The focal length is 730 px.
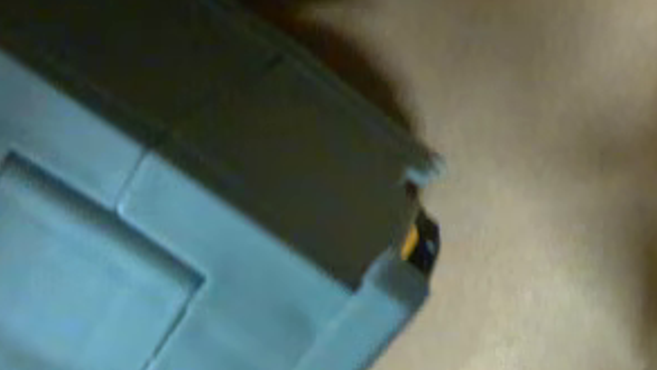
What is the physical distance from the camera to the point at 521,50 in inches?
4.25

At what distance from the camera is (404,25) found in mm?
111

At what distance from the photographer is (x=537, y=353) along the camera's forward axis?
0.128m

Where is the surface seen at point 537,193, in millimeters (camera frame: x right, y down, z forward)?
(34, 1, 116)

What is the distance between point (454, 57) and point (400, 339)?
0.053m

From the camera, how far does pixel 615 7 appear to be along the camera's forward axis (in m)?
0.102

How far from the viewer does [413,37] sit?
0.111m

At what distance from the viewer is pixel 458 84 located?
0.368 feet

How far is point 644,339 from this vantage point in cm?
12.1

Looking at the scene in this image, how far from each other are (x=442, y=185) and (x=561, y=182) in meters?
0.019

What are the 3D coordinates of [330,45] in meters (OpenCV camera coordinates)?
(0.001, -0.021, 0.115)

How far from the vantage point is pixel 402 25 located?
4.37 inches

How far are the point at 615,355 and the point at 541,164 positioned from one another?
40 millimetres

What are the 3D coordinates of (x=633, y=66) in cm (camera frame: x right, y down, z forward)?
(4.5, -1.8, 10.4)

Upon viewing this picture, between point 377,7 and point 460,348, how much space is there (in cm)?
6.2

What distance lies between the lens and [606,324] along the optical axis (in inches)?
4.80

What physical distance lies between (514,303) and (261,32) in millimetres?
61
